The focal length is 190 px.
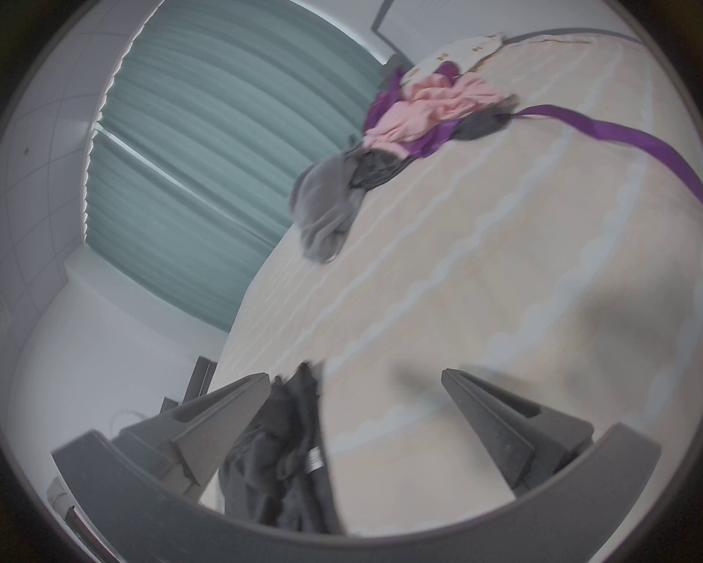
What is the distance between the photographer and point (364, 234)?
11.03 inches

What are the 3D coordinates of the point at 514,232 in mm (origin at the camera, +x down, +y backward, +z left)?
(-34, -104, -113)

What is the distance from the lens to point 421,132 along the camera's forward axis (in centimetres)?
24.2

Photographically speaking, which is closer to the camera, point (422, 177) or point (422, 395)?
point (422, 395)

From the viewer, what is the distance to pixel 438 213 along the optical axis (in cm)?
17.6

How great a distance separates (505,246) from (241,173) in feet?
5.557

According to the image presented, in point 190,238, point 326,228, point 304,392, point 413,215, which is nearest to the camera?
point 304,392

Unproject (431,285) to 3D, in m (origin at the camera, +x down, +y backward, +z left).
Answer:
(0.003, -0.142, -0.064)

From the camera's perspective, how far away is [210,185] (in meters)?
1.231

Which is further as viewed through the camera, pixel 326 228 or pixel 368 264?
pixel 326 228

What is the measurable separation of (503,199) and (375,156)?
0.288 m

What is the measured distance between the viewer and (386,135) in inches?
11.41

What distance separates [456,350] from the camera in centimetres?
10.4

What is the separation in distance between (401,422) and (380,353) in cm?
5.7

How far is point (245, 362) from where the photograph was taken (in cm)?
44.7

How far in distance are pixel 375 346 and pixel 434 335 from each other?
0.177ft

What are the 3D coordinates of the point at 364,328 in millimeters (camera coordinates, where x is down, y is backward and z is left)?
(45, -179, -13)

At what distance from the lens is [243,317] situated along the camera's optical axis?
0.855m

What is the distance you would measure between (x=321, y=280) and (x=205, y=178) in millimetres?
1651

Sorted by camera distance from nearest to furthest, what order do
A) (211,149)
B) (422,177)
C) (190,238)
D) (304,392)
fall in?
(304,392)
(422,177)
(211,149)
(190,238)

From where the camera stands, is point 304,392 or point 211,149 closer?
point 304,392

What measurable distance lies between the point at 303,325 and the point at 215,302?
7.675ft

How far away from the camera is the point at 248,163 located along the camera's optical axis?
1199 millimetres
